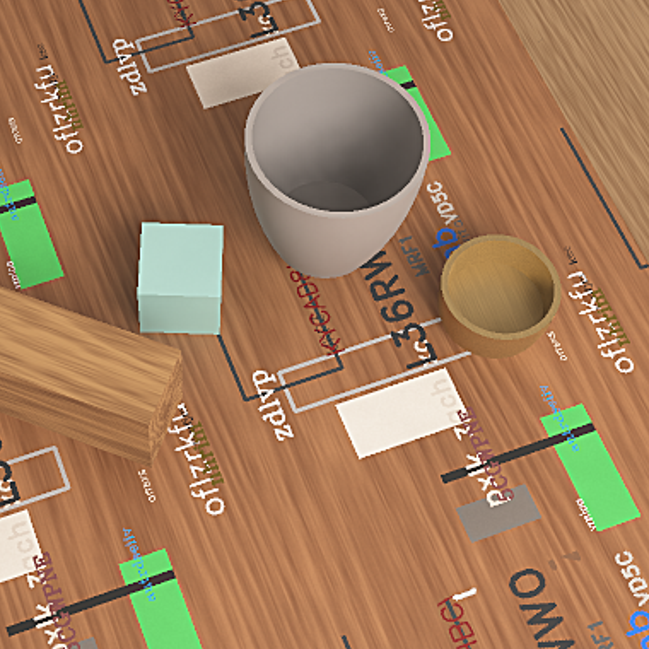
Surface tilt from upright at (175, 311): 0 degrees
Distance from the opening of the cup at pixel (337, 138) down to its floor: 2.3 inches
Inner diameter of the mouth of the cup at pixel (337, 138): 2.4 inches
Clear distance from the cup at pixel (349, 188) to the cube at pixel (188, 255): 0.5 inches
